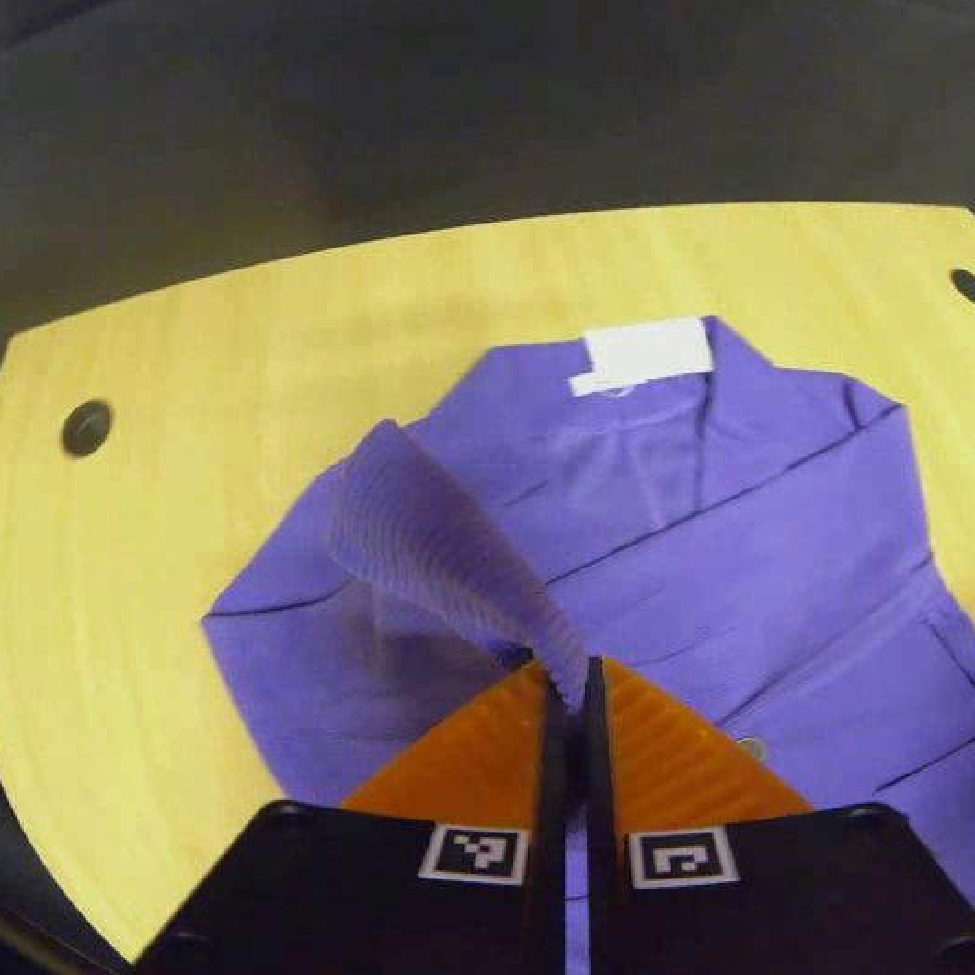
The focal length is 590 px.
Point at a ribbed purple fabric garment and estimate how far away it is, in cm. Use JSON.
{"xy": [725, 549], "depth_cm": 37.4}
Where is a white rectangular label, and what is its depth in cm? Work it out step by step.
Position in the image: (646, 354)
Edge pixels: (590, 362), (711, 347)
Size in the image = √((711 - 590)² + (362 - 347)²) = 122 px
Actual size ≈ 9.6 cm
Distance = focal length × actual size / size in the image = 590 × 9.6 / 122 = 46.4 cm
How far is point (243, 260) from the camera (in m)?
0.465
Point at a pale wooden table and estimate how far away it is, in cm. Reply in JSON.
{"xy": [137, 493], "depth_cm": 37.4}
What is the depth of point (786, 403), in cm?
43.1
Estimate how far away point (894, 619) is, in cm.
33.9
